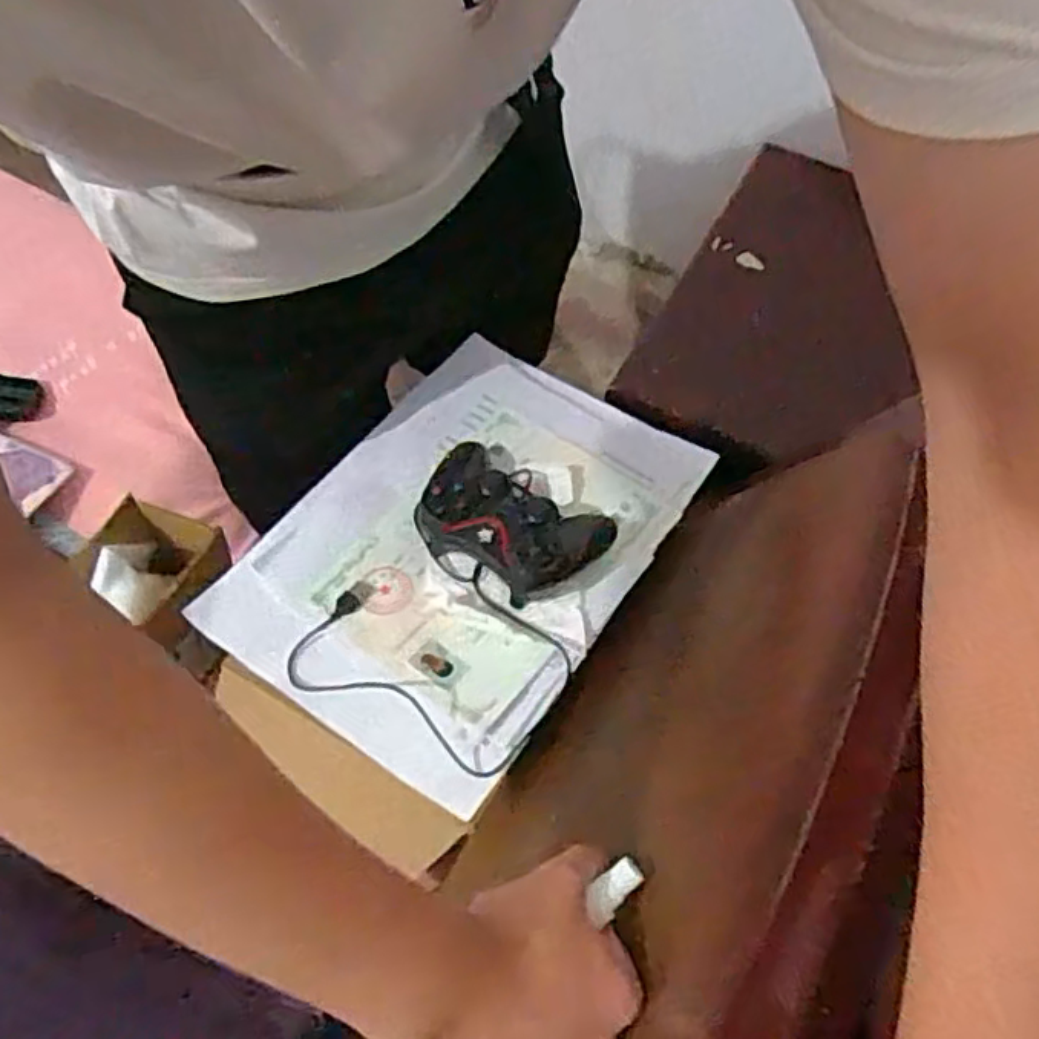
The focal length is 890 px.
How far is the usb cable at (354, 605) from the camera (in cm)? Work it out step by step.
Endpoints: (316, 625), (498, 772)
Actual size ~ 17.2 cm
Apparent size = sqrt((498 - 316)**2 + (772 - 625)**2) = 234 px
Distance from the camera = focal length * actual size / apparent size = 890 * 17.2 / 234 = 65.4 cm
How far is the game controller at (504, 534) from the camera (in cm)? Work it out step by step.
Endpoints: (436, 466), (599, 559)
Actual size ~ 14.8 cm
Apparent size = sqrt((599 - 436)**2 + (559 - 466)**2) = 188 px
Distance from the camera = focal length * actual size / apparent size = 890 * 14.8 / 188 = 70.1 cm
